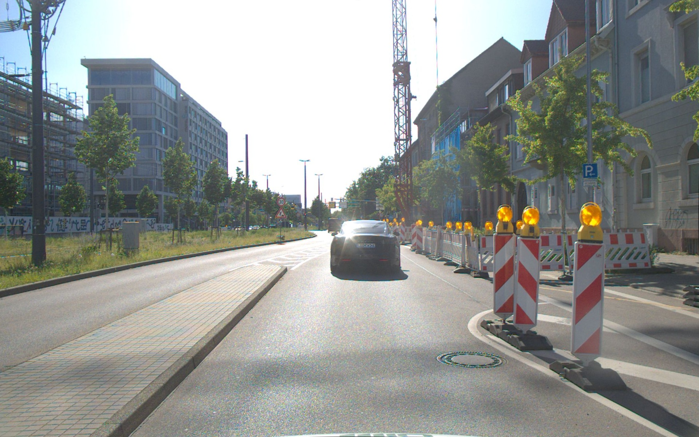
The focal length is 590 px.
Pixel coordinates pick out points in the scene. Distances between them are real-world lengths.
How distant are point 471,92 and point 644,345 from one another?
5747cm

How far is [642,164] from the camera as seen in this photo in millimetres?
22789

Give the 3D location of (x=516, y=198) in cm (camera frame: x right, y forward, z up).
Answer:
(1051, 3829, 103)

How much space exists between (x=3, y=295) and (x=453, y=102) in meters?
55.0

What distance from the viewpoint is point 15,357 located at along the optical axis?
6537 millimetres

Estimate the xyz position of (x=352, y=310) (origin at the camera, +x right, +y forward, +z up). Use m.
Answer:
(-0.05, 9.71, -1.50)

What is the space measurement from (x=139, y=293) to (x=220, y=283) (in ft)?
5.56

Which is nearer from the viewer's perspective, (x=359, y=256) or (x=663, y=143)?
(x=359, y=256)

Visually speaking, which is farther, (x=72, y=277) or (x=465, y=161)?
(x=465, y=161)

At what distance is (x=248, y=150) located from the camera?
58.0m

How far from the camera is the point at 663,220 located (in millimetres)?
20759

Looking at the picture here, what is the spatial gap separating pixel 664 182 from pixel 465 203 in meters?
31.9

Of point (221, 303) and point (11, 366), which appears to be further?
point (221, 303)

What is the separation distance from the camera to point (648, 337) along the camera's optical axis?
24.8 feet

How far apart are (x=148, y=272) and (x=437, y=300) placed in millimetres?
9399

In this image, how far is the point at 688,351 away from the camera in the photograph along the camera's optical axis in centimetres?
678

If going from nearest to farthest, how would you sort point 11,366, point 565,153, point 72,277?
point 11,366 → point 72,277 → point 565,153

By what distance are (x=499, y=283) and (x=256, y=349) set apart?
3351mm

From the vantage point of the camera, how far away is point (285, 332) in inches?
307

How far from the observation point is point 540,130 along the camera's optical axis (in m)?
19.3

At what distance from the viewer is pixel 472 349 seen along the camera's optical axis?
22.5 feet

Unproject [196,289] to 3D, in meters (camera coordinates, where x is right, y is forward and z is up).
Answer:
(-3.12, 11.54, -1.39)

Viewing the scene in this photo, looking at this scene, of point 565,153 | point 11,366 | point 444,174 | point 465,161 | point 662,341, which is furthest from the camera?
point 444,174
